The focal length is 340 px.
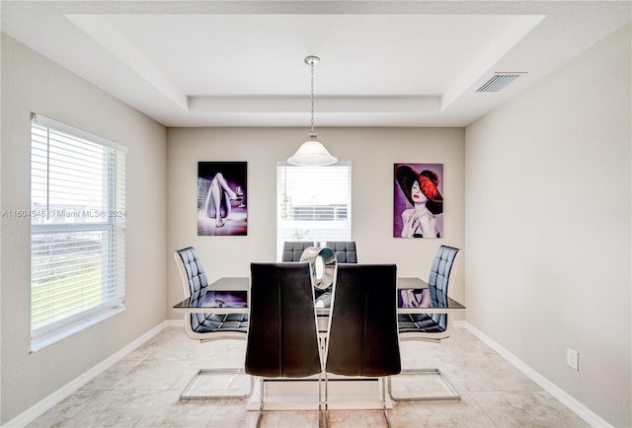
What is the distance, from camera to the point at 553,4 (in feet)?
5.70

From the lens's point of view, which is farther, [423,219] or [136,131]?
[423,219]

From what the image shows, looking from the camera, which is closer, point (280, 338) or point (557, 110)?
point (280, 338)

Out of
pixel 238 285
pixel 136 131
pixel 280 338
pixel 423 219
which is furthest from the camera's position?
pixel 423 219

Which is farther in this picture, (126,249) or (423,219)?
(423,219)

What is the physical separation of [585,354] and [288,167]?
3.25 m

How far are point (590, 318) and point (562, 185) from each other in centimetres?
94

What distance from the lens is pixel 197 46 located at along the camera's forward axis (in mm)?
2500

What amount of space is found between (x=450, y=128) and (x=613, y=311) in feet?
8.82

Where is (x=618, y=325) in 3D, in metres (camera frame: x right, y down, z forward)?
(1.81, 0.67, 2.01)

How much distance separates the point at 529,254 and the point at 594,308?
0.76 metres

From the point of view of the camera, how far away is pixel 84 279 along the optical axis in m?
2.73

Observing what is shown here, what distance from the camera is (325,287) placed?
8.52 feet

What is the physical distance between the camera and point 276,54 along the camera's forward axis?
261cm

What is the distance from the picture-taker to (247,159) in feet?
13.6

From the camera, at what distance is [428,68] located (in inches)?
113

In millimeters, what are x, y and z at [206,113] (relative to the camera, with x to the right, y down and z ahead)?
(-1167, -1072, 3604)

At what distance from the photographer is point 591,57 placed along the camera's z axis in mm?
2209

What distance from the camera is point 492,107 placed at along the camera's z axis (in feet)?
11.2

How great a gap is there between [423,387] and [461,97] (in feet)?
8.29

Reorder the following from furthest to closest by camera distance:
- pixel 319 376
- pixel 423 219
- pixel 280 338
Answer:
pixel 423 219 > pixel 319 376 > pixel 280 338

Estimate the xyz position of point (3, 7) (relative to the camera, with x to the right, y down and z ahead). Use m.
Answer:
(-1.65, -1.09, 1.78)

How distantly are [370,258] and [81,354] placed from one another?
2987 mm
